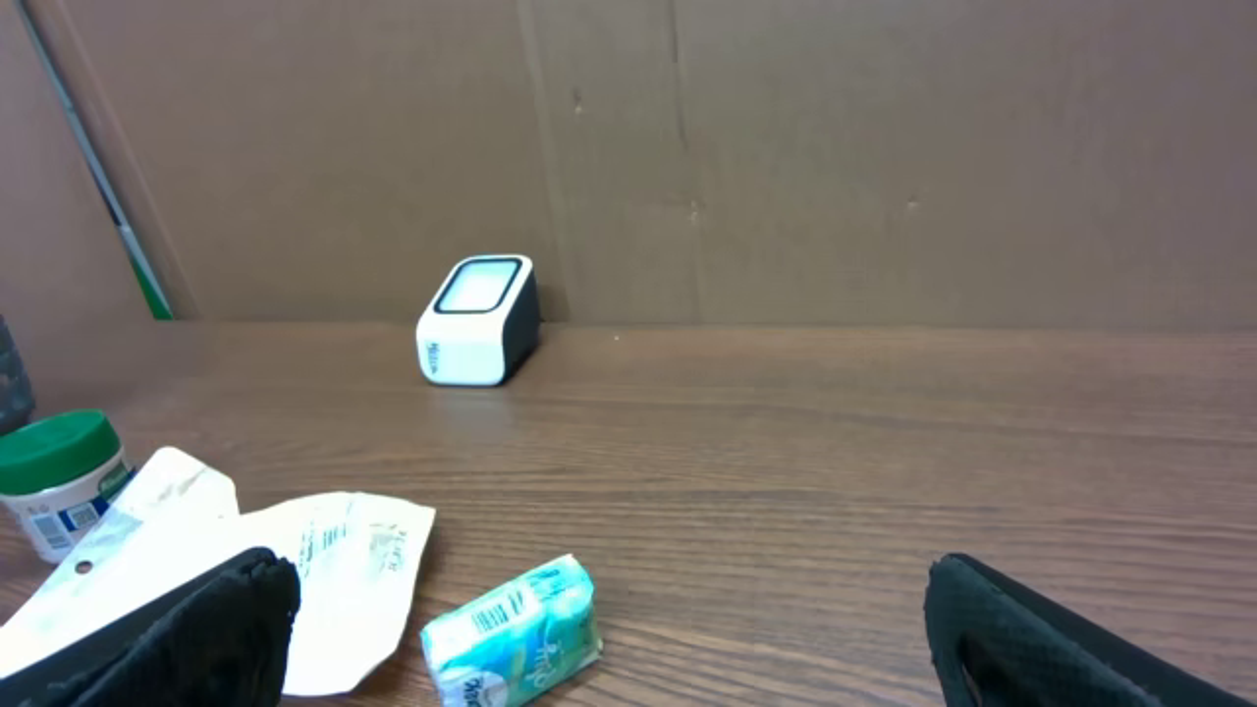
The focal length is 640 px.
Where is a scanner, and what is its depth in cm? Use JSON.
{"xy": [478, 319], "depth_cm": 57.3}
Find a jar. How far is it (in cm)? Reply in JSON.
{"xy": [55, 482], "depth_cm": 39.4}
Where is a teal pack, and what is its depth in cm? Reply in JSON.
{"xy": [515, 627], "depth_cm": 26.9}
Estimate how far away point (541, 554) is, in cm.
37.6
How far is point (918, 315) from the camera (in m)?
0.578
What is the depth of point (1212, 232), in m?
0.478
